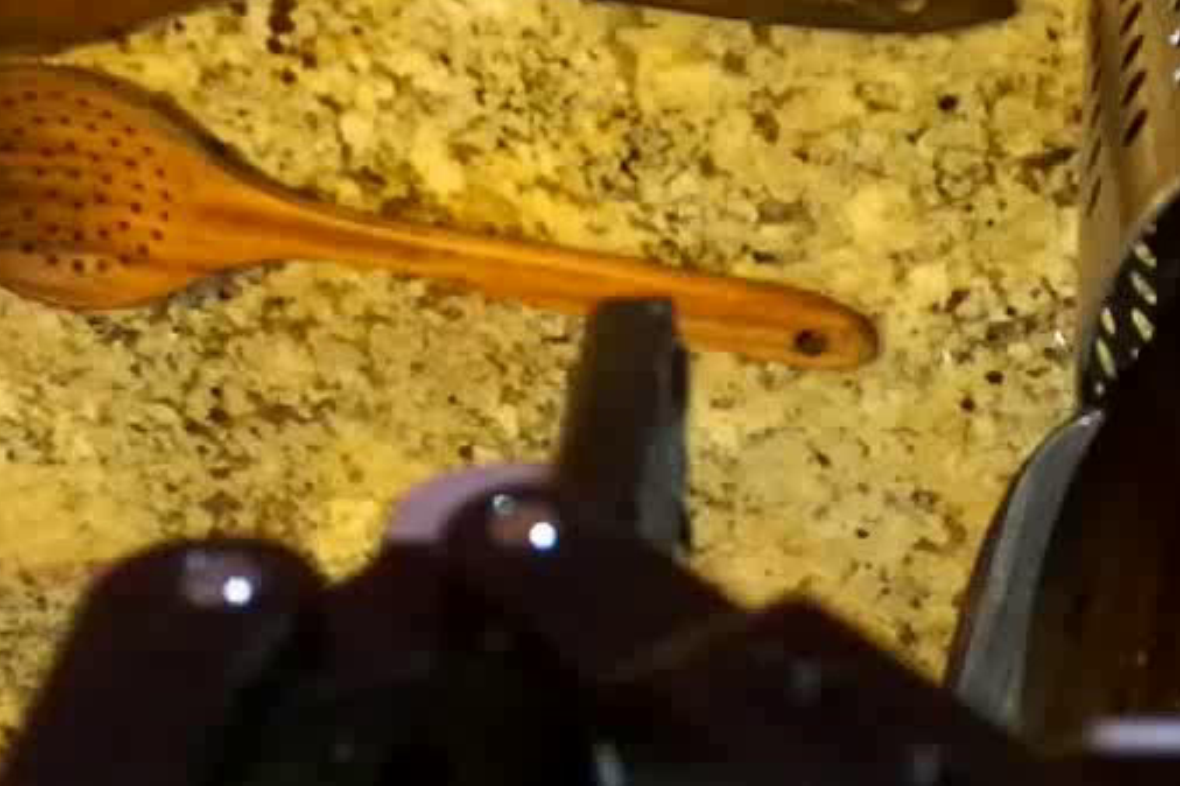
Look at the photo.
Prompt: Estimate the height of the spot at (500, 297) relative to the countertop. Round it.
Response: 0 cm

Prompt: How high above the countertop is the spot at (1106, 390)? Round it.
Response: 19 cm

